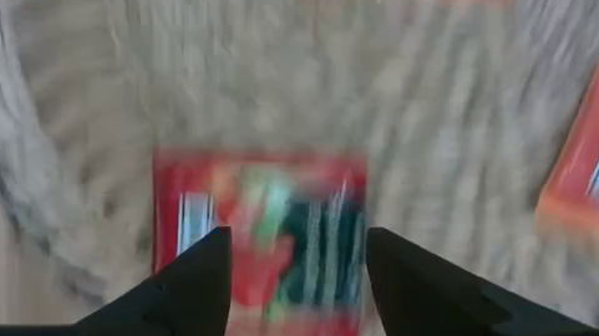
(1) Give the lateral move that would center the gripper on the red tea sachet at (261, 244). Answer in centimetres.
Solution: 1.2 left
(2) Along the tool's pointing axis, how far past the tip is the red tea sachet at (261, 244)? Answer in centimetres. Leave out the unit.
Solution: 2.6
